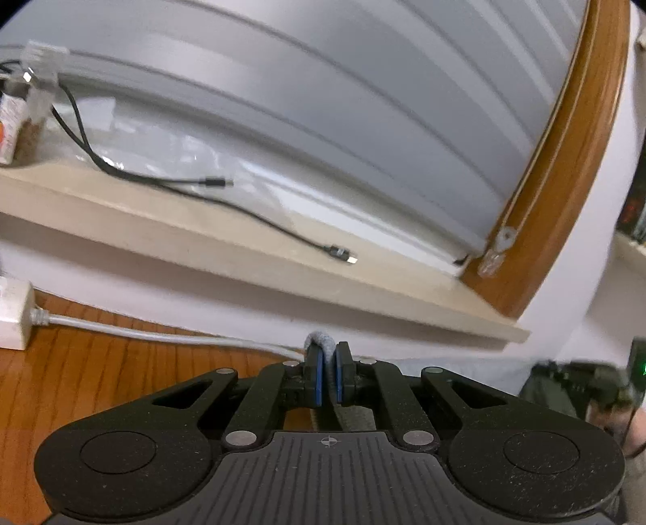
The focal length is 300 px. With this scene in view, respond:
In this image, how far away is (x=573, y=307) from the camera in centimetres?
64.1

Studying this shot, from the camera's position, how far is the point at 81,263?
18.5 centimetres

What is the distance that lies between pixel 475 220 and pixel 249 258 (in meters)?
0.363

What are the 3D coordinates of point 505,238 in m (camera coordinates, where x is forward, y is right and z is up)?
(0.428, 0.283, 0.062)

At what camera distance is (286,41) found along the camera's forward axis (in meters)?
0.218

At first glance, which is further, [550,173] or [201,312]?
[550,173]

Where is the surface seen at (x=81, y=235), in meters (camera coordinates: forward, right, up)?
(0.143, -0.157, 0.027)

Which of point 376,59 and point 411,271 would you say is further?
point 411,271

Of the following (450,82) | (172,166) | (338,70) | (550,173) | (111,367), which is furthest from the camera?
(550,173)

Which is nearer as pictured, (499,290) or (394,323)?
(394,323)

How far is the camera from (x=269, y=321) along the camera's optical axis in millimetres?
282

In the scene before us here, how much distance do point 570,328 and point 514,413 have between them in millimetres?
985

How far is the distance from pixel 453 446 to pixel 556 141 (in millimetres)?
537

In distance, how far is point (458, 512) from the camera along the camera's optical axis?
36mm

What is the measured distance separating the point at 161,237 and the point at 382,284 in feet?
0.596

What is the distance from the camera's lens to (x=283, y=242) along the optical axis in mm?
233

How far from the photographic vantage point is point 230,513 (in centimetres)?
3.7

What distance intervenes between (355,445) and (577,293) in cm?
86.0

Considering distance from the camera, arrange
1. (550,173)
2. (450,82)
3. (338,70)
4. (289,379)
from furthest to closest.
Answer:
(550,173), (450,82), (338,70), (289,379)

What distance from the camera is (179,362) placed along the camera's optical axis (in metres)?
0.217

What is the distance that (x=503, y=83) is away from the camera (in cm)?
30.9

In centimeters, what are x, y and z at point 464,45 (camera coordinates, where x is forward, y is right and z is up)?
(26.4, 16.7, 28.7)

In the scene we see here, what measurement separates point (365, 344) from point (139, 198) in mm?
281
